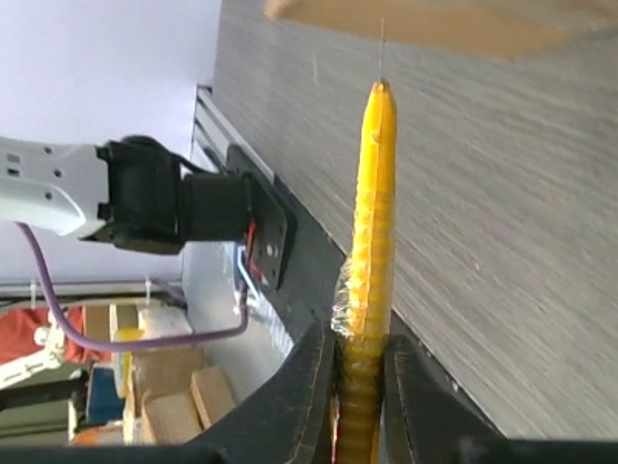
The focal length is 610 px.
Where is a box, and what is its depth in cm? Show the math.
Pixel: (210, 390)
Edge pixels: (193, 402), (228, 390)
Size in pixels = √((228 − 193)² + (402 − 390)²) = 37 px
Physical size ≈ 3.9 cm
Depth = focal length × physical size / size in pixels = 610 × 3.9 / 37 = 64.3 cm
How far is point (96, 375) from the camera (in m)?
0.91
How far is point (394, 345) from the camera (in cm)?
12.3
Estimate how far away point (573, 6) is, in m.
0.18
